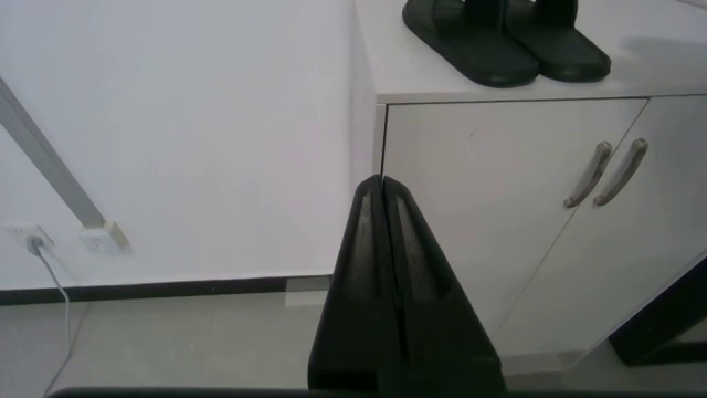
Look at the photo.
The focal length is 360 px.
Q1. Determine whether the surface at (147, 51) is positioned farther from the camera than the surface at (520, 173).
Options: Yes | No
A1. Yes

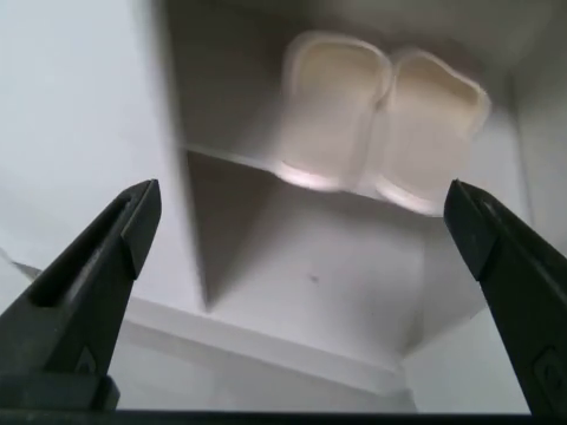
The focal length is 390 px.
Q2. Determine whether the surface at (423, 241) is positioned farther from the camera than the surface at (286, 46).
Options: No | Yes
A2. Yes

